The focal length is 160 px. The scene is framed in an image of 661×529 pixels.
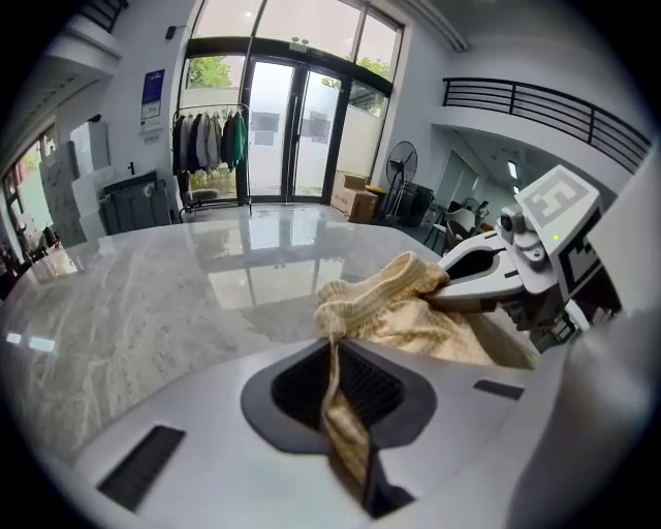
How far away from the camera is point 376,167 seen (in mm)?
2780

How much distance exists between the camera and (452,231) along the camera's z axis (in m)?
1.077

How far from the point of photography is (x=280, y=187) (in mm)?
2451

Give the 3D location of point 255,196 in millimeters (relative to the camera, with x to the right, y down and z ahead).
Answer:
(-1260, -1110, 2349)

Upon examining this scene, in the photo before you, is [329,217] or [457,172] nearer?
[329,217]

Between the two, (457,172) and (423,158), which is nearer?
(423,158)

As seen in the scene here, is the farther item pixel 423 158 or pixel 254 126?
pixel 423 158

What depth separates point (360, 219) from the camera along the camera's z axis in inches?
99.32

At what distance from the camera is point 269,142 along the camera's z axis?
6.366 ft

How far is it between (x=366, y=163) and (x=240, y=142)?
2.307m

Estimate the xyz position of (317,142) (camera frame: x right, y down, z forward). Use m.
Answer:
(-0.225, -2.035, 2.230)

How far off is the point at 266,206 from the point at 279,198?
0.933 ft

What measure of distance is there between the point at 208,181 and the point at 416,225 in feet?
12.757

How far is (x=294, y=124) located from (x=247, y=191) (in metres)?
1.302

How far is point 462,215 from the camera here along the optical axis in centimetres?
171.3

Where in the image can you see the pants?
(413, 309)

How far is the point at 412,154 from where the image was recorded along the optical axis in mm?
1971

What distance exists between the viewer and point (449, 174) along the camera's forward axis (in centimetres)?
351.0
